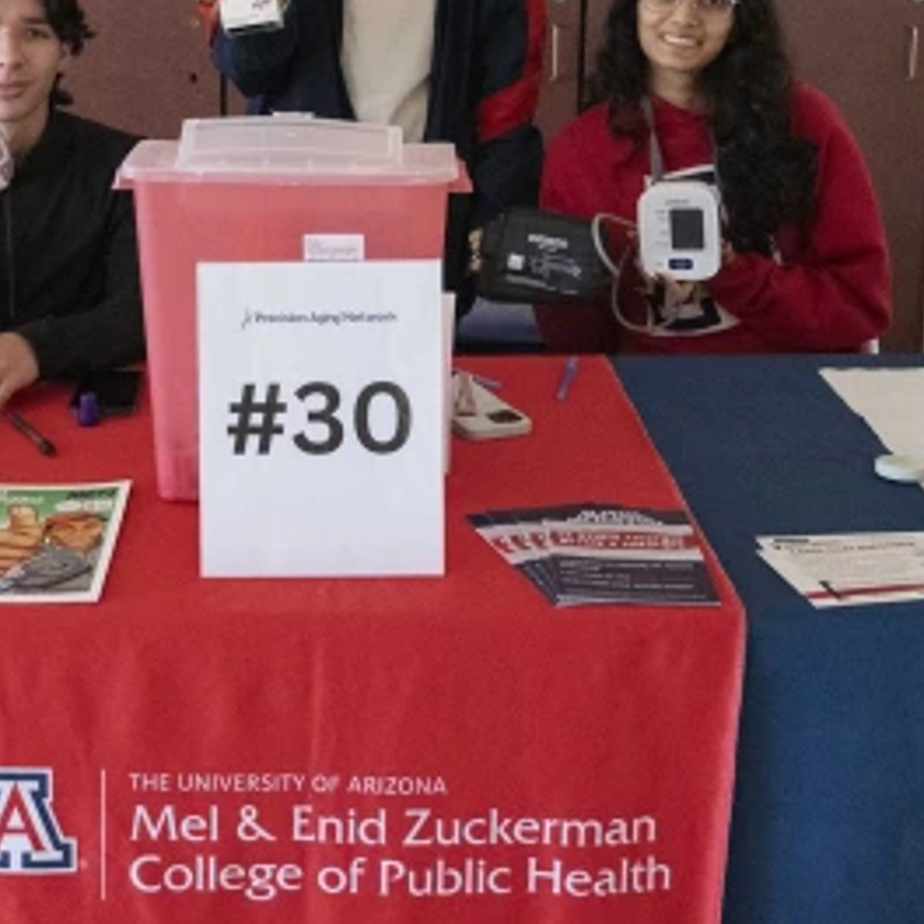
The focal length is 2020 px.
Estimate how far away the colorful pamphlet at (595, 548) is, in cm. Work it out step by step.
Edges: (484, 540), (701, 540)
Real size ≈ 18.5 cm
Size in pixels = 701 - 484 = 217 px
Depth = focal length · real size / size in pixels = 2020 · 18.5 / 217 = 172.2 cm
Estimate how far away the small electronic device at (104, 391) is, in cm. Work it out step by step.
Edges: (71, 396), (140, 396)
Real size ≈ 7.4 cm
Size in pixels = 140 - 71 = 69 px
Depth = focal length · real size / size in pixels = 2020 · 7.4 / 69 = 216.6 cm
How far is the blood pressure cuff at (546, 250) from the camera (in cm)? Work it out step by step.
Edges: (478, 266), (615, 267)
Real size ≈ 15.4 cm
Size in pixels = √((615 - 478)² + (267 - 266)²) = 137 px
Depth = focal length · real size / size in pixels = 2020 · 15.4 / 137 = 227.1 cm
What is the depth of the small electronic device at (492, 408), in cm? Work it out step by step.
Edges: (452, 421), (532, 421)
Real size ≈ 8.2 cm
Size in pixels = 532 - 452 = 80 px
Depth = focal length · real size / size in pixels = 2020 · 8.2 / 80 = 207.1 cm
